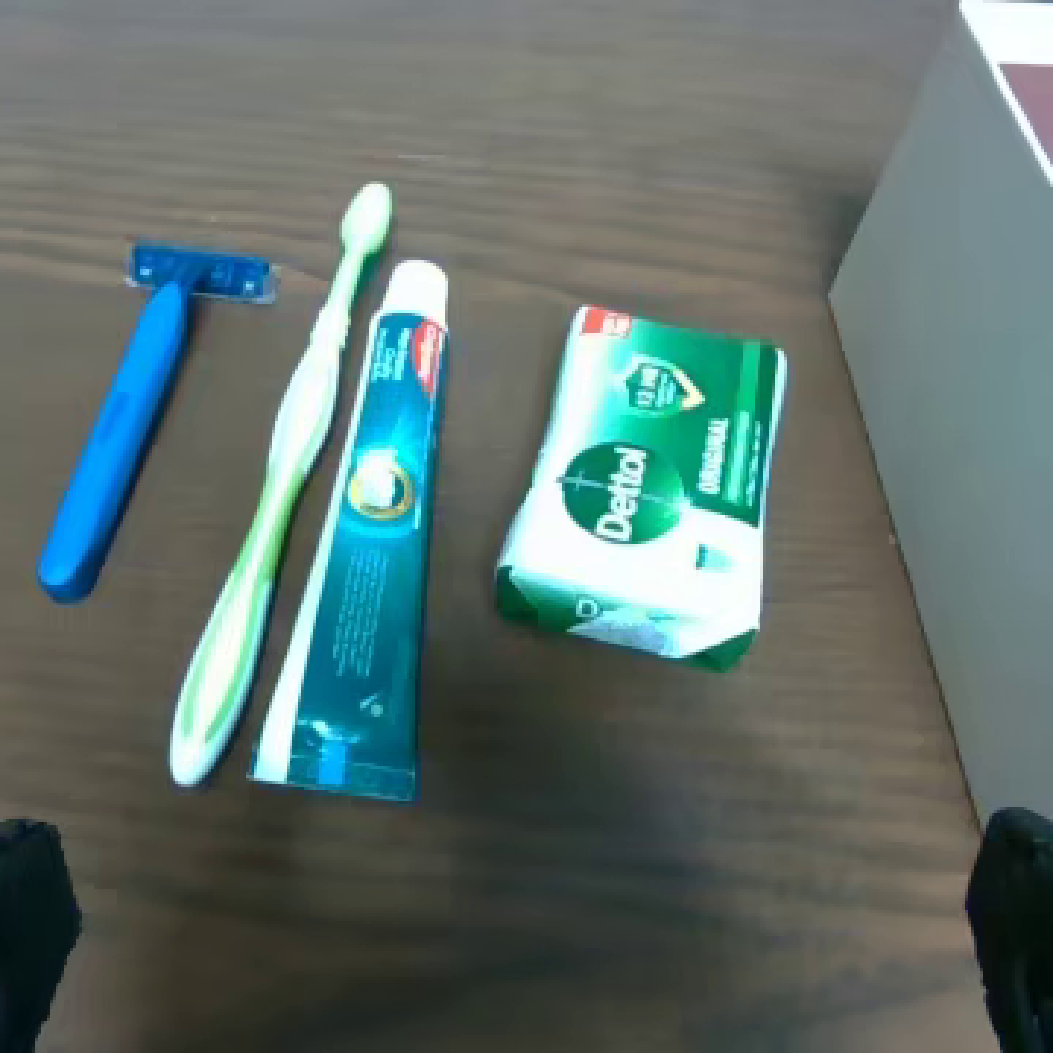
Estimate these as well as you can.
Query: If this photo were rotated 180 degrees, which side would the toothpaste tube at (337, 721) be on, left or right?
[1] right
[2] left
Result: 1
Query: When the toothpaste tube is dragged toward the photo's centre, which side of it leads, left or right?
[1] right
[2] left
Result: 1
